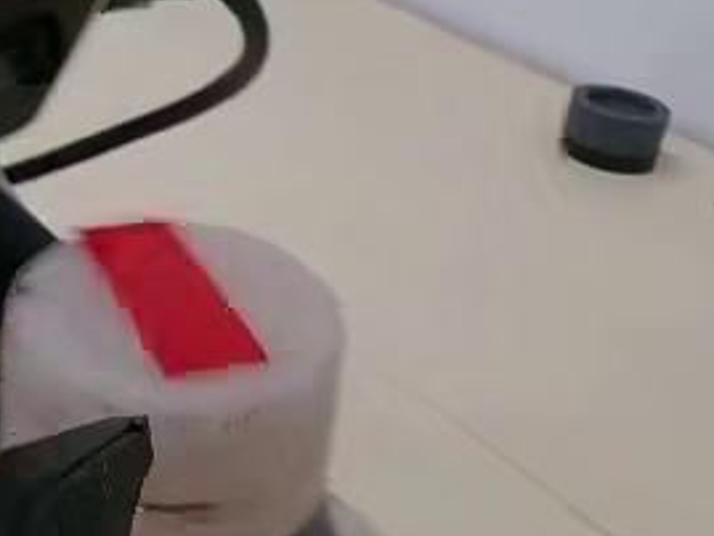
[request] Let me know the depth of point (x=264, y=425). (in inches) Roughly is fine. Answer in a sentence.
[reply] From the viewpoint of this photo, point (x=264, y=425) is 5in away.
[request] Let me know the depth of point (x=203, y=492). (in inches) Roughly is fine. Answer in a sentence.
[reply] From the viewpoint of this photo, point (x=203, y=492) is 5in away.
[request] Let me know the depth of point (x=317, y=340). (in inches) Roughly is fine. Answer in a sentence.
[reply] From the viewpoint of this photo, point (x=317, y=340) is 5in away.
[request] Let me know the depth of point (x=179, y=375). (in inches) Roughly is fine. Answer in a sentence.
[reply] From the viewpoint of this photo, point (x=179, y=375) is 5in away.
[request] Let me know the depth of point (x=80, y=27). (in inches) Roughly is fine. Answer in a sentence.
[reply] From the viewpoint of this photo, point (x=80, y=27) is 6in away.
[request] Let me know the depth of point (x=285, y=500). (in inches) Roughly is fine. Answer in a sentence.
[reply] From the viewpoint of this photo, point (x=285, y=500) is 5in away.
